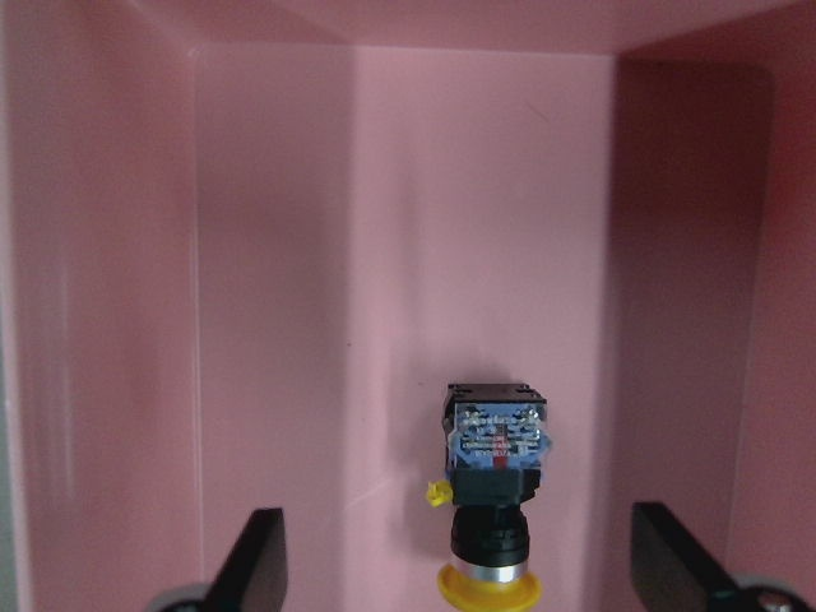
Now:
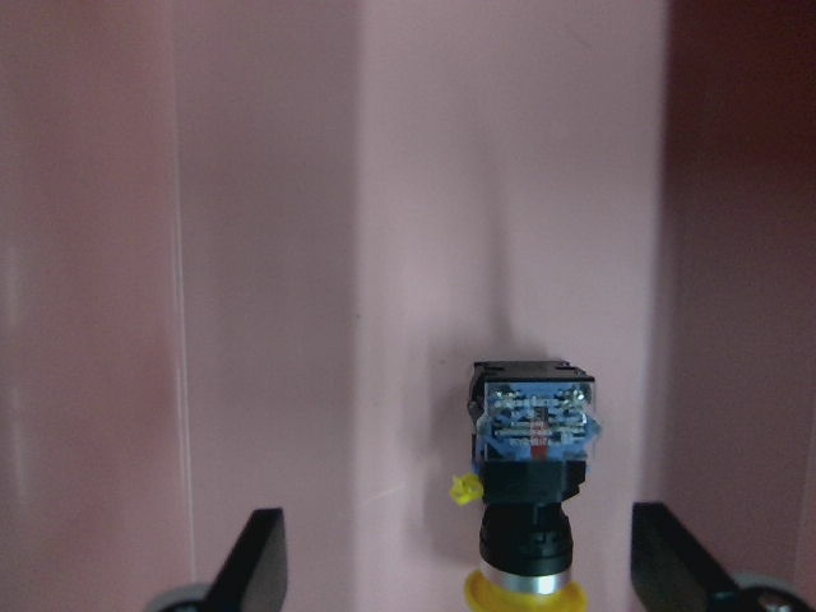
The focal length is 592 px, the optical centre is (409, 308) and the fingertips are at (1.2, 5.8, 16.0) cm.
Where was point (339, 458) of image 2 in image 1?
[331, 465]
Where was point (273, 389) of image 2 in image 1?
[274, 403]
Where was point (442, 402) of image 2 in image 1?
[420, 418]
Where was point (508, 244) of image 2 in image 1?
[477, 283]
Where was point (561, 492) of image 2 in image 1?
[519, 496]
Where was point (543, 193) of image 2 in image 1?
[507, 241]
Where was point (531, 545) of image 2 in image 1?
[492, 540]
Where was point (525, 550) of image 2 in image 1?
[488, 545]
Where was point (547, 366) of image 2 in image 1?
[509, 389]
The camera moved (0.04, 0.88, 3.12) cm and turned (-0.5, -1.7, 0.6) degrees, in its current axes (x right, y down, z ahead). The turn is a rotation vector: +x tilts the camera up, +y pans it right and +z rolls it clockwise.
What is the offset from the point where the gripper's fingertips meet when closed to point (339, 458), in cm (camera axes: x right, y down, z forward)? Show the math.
In image 1: (331, 465)
Lens distortion: small, but the point shifts too little to triangulate reliably
Estimated depth ≈ 19.4 cm
Right of the camera = (x - centre x) · depth / focal length = (339 - 409) · 19.4 / 592 = -2.3 cm
Down from the camera = (y - centre y) · depth / focal length = (458 - 308) · 19.4 / 592 = 4.9 cm
From the fingertips = (right, down, depth) - fingertips = (-2.3, 4.9, 19.4) - (1.2, 5.8, 16.0) = (-3.5, -0.9, 3.4) cm
Between the fingers? no
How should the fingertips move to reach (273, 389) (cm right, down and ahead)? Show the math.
In image 1: (274, 403)
Lens distortion: small
Without the rotation = (274, 403) rotated by (0.5, 1.7, -0.6) degrees = (293, 398)
Disparity in x = 293 - 273 = 20 px
Pixels from centre = 293 - 409 = -116 px
Depth = (focal length · move right - pixels from centre · move ahead) / disparity = (592 · 0.04 - (-116) · 3.12) / 20 = (23.68 - (-361.92)) / 20 = 385.6 / 20 = 19.3 cm
Right of the camera = (x - centre x) · depth / focal length = (273 - 409) · 19.3 / 592 = -4.4 cm
Down from the camera = (y - centre y) · depth / focal length = (389 - 308) · 19.3 / 592 = 2.6 cm
From the fingertips = (right, down, depth) - fingertips = (-4.4, 2.6, 19.3) - (1.2, 5.8, 16.0) = (-5.6, -3.2, 3.3) cm
Between the fingers? no
